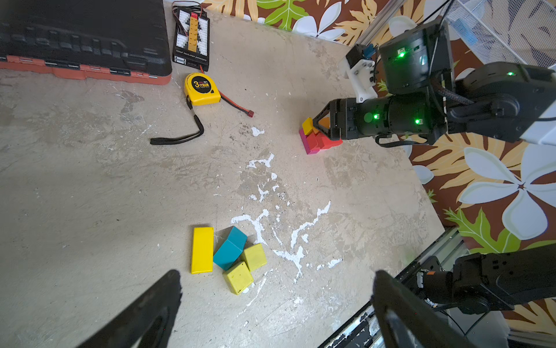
Q1. Tell me whether the yellow brick at <202, 254> sits left of the fingers.
A. No B. Yes
A1. B. Yes

Q2. Tell me whether the teal block at <230, 248> sits left of the fingers.
A. No B. Yes
A2. B. Yes

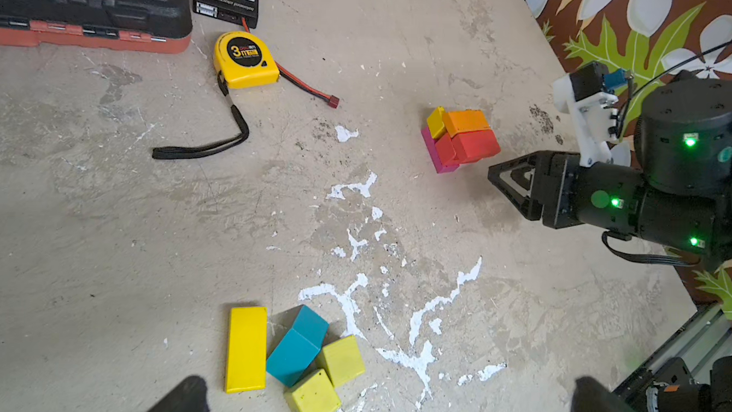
Q3. Tell me whether the teal block at <297, 343> sits left of the fingers.
A. No B. Yes
A3. B. Yes

